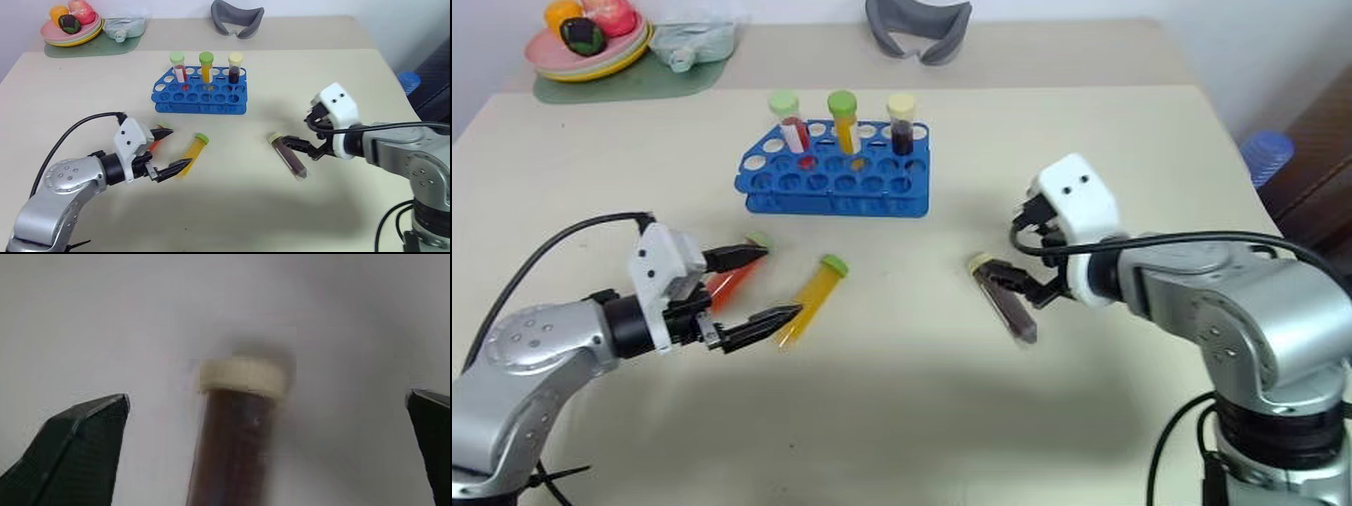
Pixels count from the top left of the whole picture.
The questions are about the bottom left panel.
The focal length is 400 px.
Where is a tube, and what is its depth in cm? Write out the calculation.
Pixel: (232, 475)
Endpoints: (189, 482), (264, 492)
Span in pixels = √((264 - 189)² + (492 - 482)²) = 76 px
True span ≈ 3.0 cm
Distance from the camera = focal length × true span / span in pixels = 400 × 3.0 / 76 = 15.8 cm
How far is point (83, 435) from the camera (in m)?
0.074
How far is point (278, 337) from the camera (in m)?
0.187
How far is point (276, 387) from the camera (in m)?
0.161
